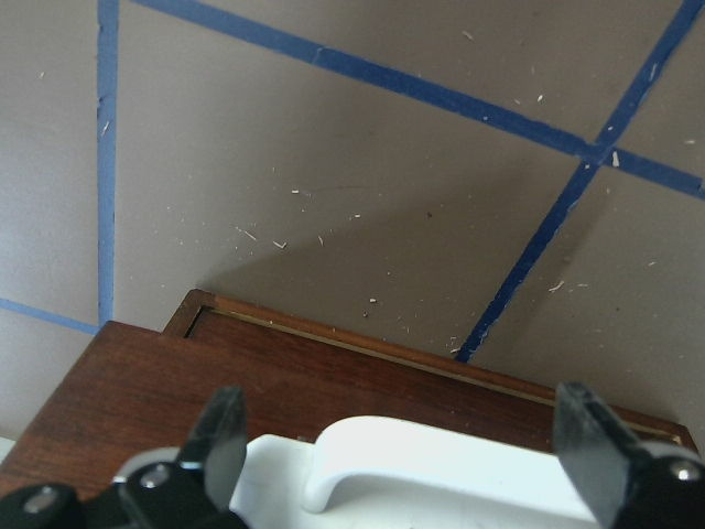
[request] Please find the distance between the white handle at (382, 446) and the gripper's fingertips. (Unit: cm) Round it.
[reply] 2 cm
